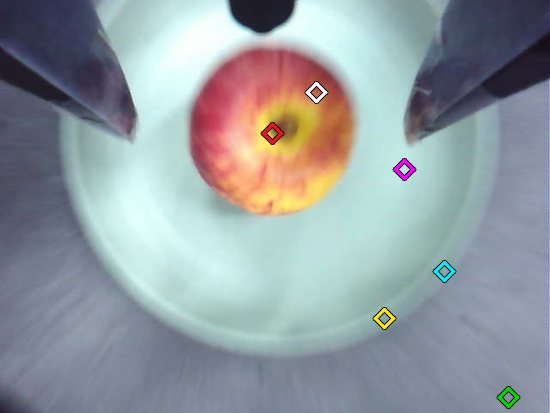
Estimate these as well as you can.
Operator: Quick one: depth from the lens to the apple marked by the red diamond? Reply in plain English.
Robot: I'd say 13.7 cm.
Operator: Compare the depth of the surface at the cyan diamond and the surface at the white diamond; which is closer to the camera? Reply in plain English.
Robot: The surface at the white diamond is in front.
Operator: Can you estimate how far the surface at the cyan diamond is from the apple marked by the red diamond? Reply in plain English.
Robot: 13.8 cm or so.
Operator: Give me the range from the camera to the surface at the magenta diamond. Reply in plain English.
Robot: About 20.9 cm from the camera.
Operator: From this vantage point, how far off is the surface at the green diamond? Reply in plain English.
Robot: Roughly 22.1 cm.
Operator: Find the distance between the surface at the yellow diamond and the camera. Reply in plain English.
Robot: Looks like 21.5 cm.
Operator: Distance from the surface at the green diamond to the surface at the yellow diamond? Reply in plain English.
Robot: They're about 8.8 cm apart.
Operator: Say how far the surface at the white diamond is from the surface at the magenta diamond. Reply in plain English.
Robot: roughly 9.2 cm
